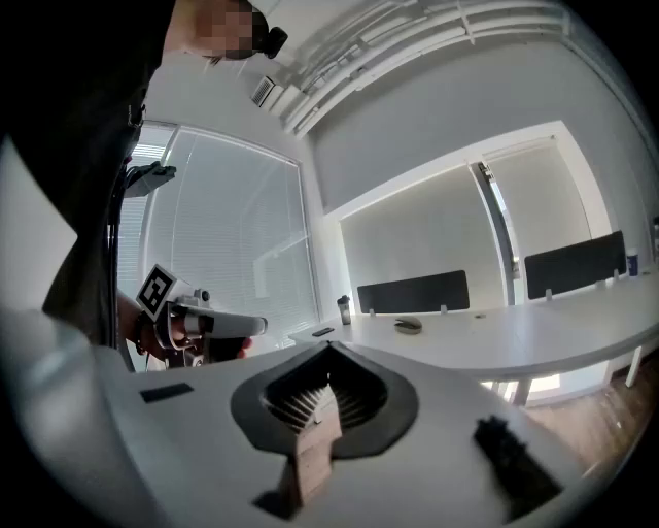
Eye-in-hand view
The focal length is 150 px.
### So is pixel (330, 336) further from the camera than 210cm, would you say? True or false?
false

